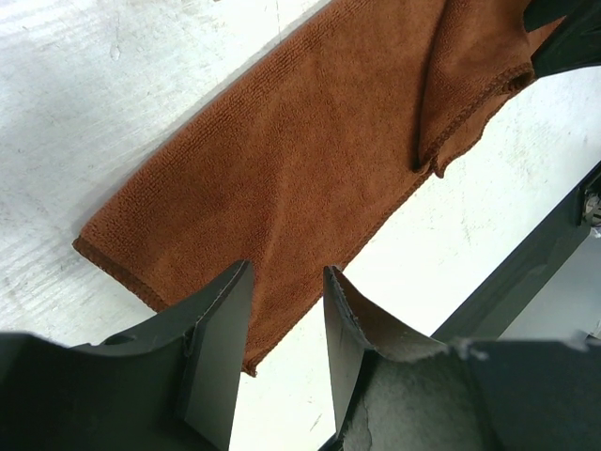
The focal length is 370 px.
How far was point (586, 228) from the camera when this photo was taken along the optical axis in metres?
0.559

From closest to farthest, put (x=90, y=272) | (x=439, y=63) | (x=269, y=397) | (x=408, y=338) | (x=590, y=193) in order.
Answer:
(x=408, y=338)
(x=90, y=272)
(x=439, y=63)
(x=269, y=397)
(x=590, y=193)

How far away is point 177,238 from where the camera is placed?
181 millimetres

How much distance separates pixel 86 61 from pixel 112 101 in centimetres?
1.7

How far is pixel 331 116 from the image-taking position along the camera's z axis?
0.684 ft

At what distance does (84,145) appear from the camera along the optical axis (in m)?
0.151

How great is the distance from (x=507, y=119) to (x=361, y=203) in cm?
18.6

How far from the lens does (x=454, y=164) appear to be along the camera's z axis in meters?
0.305

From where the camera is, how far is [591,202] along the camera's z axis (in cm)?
50.5

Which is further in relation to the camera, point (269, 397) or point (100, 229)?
point (269, 397)

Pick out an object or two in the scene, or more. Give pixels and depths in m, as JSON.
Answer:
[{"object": "white worktop", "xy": [84, 113], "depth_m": 0.147}]

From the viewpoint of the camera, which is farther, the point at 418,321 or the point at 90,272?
the point at 418,321

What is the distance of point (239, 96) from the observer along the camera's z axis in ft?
0.563

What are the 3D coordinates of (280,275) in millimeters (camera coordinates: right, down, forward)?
(-11, 28, 228)

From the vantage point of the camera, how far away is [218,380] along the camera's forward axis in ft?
0.316

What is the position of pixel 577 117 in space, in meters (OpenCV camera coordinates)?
(0.312, -0.125, 0.408)

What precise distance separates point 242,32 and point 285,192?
0.082 m

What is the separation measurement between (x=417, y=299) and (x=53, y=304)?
0.938 feet
